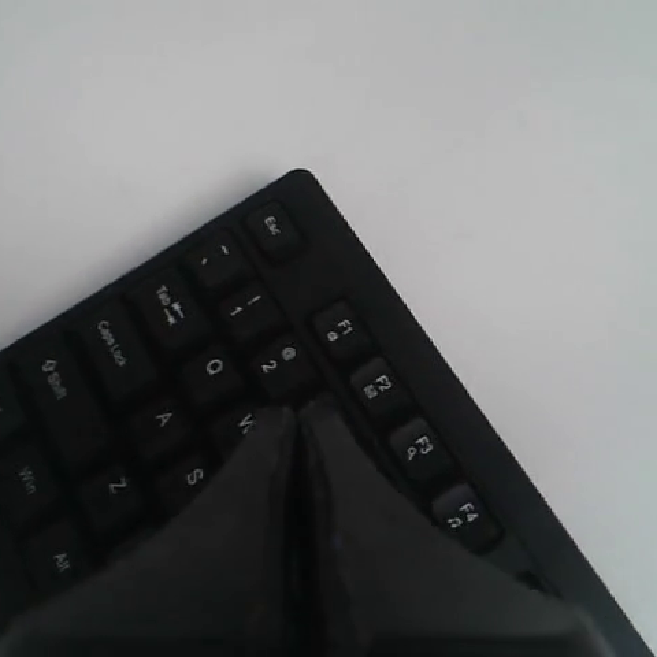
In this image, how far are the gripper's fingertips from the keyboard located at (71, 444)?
9.4 centimetres.
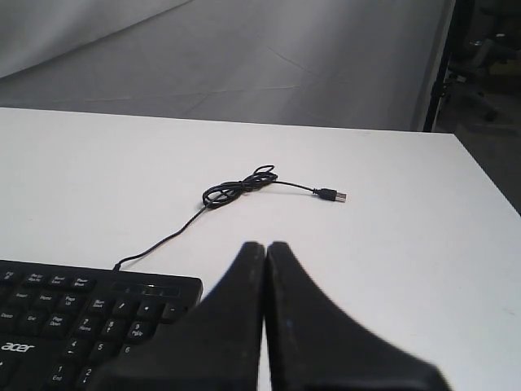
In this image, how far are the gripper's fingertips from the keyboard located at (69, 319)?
24.2 centimetres.
